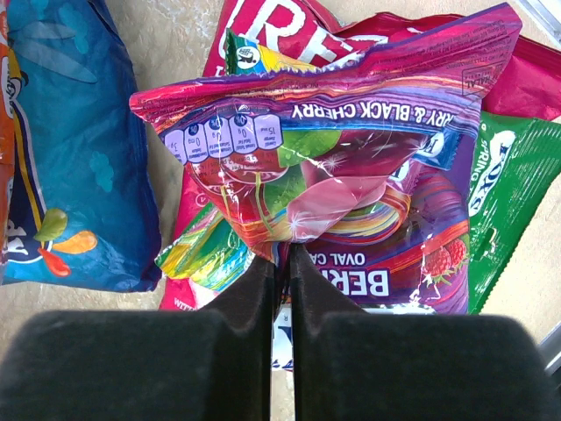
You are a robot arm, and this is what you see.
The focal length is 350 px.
Is pixel (162, 82) at less than 0.1m from the camera?
no
Find the depth of pixel (534, 275). Reply in plain English.
Estimated at 0.27m.
Find the depth of pixel (180, 32). Reply in plain English.
0.20m from the camera.
depth check: pixel (119, 187) beyond pixel (319, 308)?
yes
Where along the depth axis is pixel (181, 303), counting from the camera? Reply in plain English.
Approximately 0.20m.
I'm wondering how far pixel (180, 32) is from pixel (394, 150). Reply in plain English.
Somewhere around 0.16m.
